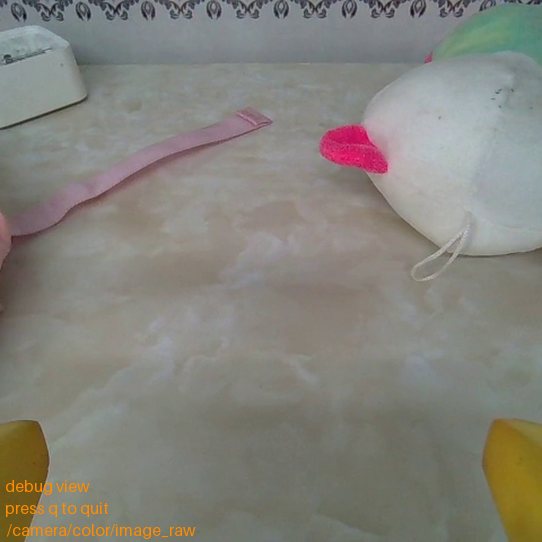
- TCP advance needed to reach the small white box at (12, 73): 0.293 metres
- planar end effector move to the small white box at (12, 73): left 0.187 metres, up 0.065 metres
